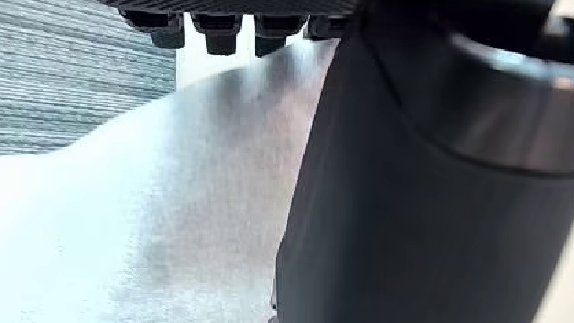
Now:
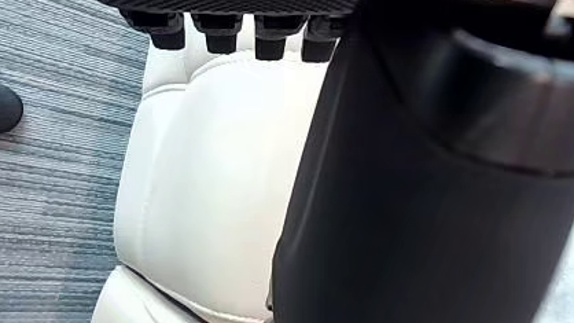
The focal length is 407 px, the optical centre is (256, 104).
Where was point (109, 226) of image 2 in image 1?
hidden
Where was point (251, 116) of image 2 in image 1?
hidden
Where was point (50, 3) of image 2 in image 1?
[37, 32]
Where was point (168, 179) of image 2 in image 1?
hidden
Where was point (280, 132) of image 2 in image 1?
hidden
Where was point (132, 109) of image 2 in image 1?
hidden
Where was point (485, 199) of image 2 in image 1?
on the gripper
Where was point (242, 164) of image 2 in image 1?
hidden
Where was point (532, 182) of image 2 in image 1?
on the gripper
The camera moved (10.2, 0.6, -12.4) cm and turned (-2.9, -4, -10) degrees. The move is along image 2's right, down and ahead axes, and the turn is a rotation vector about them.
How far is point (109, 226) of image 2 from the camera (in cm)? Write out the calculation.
In image 1: hidden, so can't triangulate
Estimated depth ≈ 58.2 cm
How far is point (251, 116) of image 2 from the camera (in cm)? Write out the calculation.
In image 1: hidden, so can't triangulate
Estimated depth ≈ 29.3 cm
